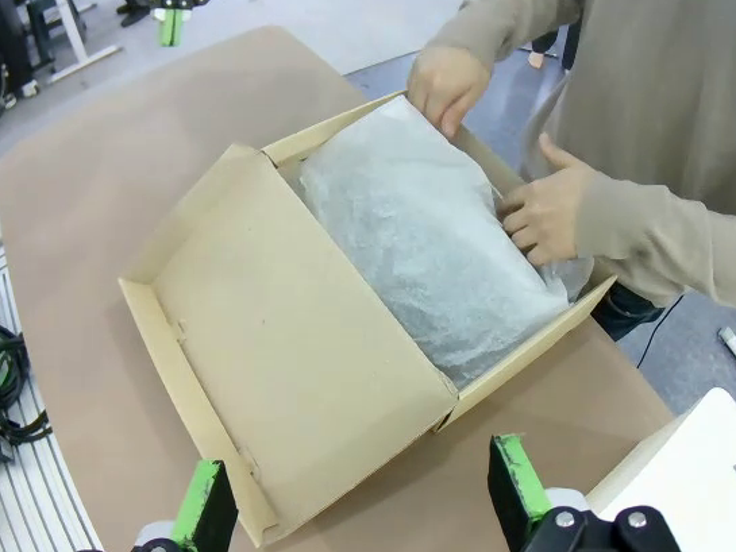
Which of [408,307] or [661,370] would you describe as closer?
[408,307]

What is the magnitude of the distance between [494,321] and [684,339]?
102.9 cm

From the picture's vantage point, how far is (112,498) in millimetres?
445

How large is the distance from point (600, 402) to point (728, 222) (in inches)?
8.65

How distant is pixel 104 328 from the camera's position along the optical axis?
55.4cm

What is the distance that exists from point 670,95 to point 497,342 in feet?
0.936

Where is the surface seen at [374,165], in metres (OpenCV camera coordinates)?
(0.007, -0.107, 0.468)

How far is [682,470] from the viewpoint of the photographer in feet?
1.033

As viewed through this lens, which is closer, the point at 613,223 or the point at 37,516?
the point at 613,223

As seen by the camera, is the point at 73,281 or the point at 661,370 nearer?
the point at 73,281

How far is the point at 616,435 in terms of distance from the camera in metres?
0.428

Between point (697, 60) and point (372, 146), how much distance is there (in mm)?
324

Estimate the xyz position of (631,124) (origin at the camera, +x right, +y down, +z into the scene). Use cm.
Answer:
(26.2, -15.3, 42.8)

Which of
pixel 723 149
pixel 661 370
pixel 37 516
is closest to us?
pixel 723 149

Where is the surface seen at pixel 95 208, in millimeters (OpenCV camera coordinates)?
(-412, -107, 664)

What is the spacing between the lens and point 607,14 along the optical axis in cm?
39.6

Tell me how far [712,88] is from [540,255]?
0.226m

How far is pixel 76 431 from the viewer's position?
0.487m

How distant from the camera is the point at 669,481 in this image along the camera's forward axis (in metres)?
0.313

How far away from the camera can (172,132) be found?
2.384 feet

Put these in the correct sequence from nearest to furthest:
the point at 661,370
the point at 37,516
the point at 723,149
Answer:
the point at 723,149 < the point at 37,516 < the point at 661,370

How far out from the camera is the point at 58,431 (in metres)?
0.489

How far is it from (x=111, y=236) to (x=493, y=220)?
1.687 feet
